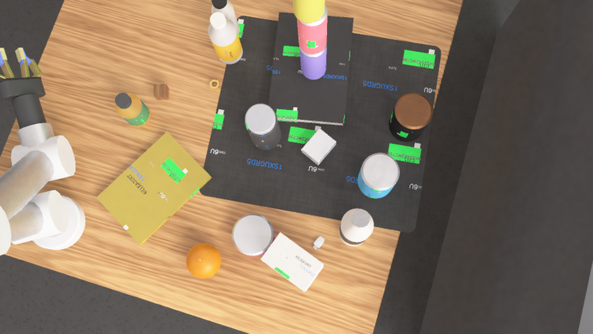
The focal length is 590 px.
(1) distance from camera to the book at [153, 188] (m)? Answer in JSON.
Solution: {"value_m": 1.25}
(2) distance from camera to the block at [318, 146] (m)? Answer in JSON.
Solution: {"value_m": 1.23}
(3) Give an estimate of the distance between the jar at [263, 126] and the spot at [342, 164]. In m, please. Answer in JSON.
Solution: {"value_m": 0.21}
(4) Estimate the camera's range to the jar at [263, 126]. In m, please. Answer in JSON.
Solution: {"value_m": 1.13}
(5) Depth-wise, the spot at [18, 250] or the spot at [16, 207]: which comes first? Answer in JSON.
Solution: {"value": "spot at [16, 207]"}
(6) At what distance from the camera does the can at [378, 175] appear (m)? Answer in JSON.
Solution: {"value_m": 1.13}
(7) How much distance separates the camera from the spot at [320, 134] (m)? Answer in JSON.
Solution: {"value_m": 1.24}
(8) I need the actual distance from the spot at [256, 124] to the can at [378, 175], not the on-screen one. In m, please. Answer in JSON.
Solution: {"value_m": 0.25}
